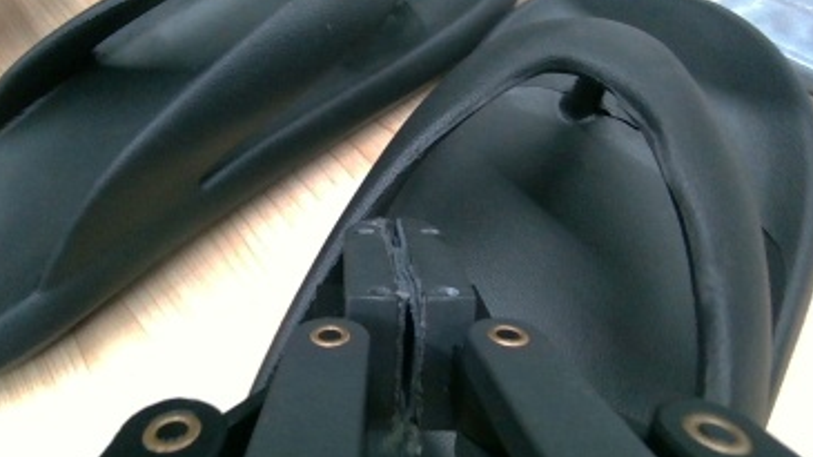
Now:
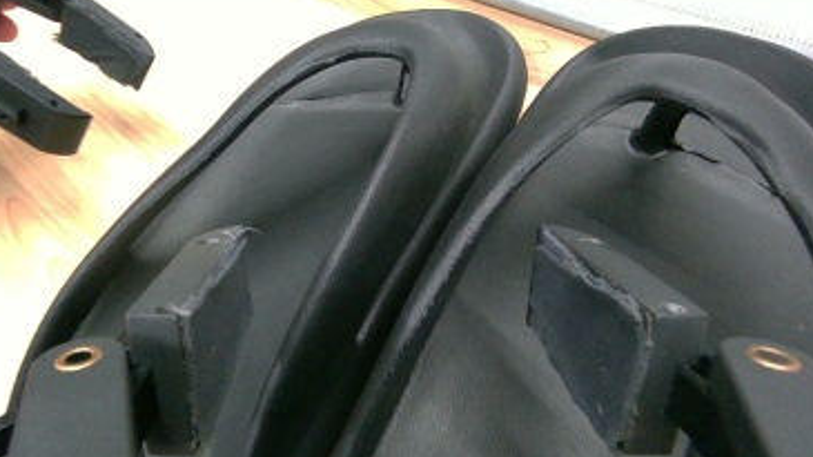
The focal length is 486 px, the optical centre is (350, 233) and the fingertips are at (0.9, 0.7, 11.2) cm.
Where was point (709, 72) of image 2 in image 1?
[629, 44]
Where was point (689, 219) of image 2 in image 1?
[606, 189]
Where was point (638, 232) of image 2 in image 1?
[556, 202]
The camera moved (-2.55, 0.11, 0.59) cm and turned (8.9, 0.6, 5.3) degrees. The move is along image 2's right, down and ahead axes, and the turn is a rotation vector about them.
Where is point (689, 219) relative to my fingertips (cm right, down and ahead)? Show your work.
In image 1: (606, 189)
Lens distortion: small
Without the rotation = (606, 189) rotated by (-8.9, -0.6, -5.3) degrees = (596, 242)
Shift in x = 596 − 689 = -93 px
Pixels from centre = 596 − 350 = 246 px
Depth = (focal length × move right − pixels from centre × move ahead) / shift = (486 × (-2.55) − 246 × 0.59) / (-93) = (-1239.3 − 145.14) / (-93) = -1384.44 / (-93) = 14.9 cm
Right of the camera = (x − centre x) × depth / focal length = (689 − 350) × 14.9 / 486 = 10.4 cm
Down from the camera = (y − centre y) × depth / focal length = (219 − 233) × 14.9 / 486 = -0.4 cm
From the fingertips = (right, down, depth) − fingertips = (10.4, -0.4, 14.9) − (0.9, 0.7, 11.2) = (9.5, -1.1, 3.7) cm
Between the fingers? no
